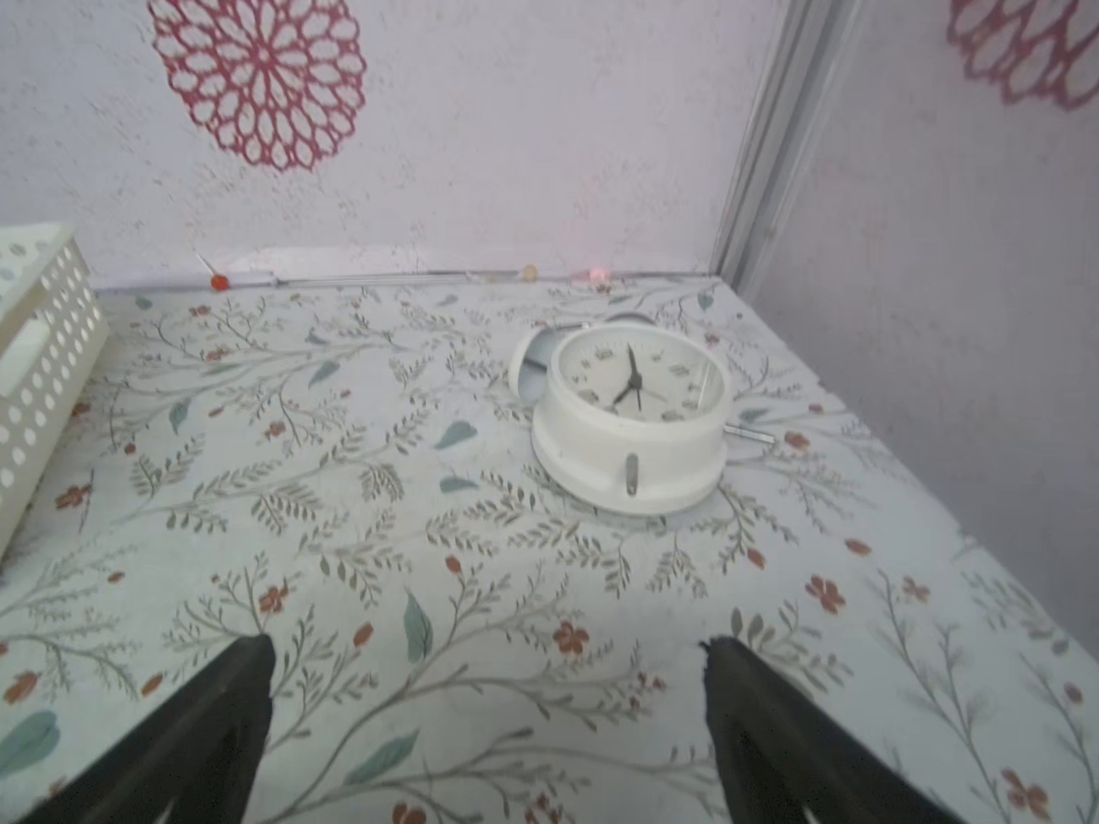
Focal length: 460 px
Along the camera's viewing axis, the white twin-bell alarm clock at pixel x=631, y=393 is 273 mm out.
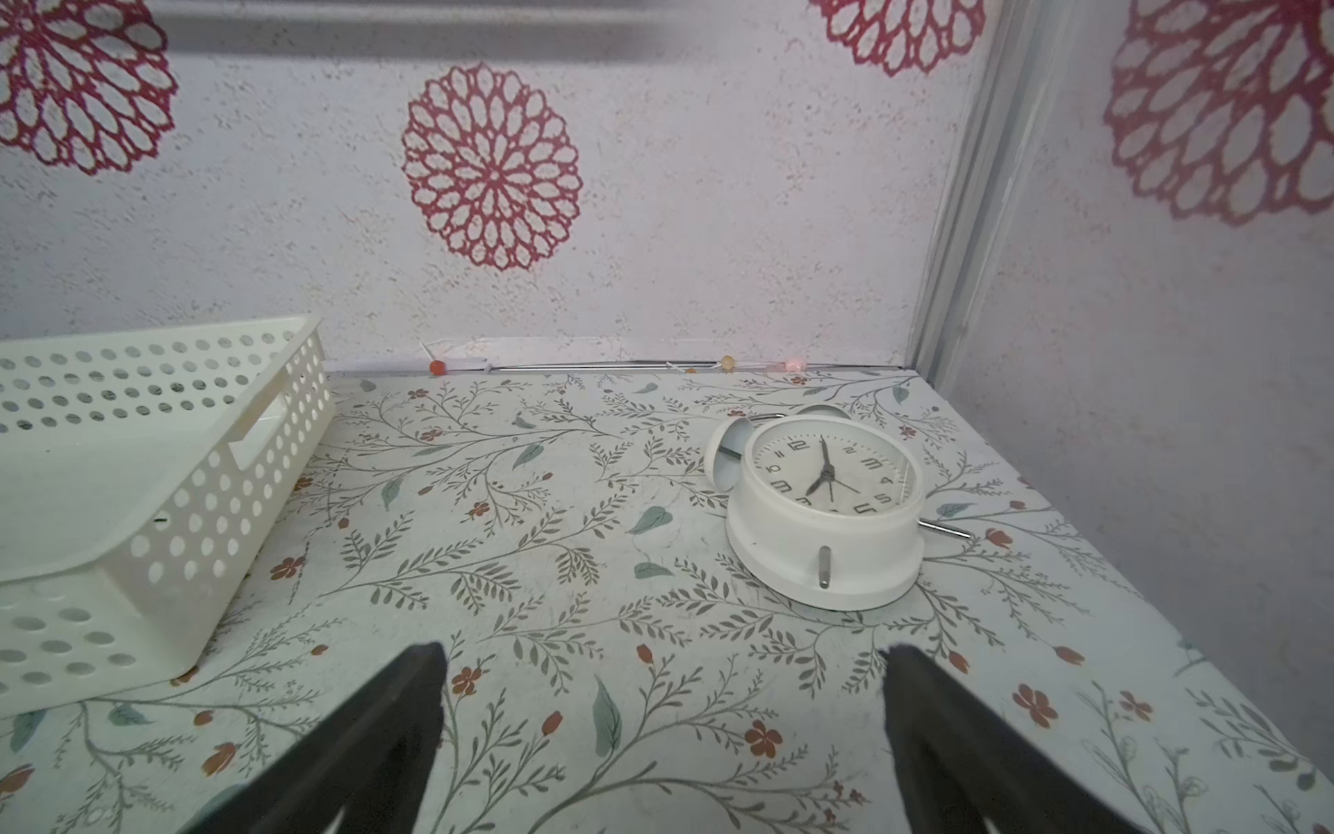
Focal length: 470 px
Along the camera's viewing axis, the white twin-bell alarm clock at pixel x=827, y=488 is 272 mm out.
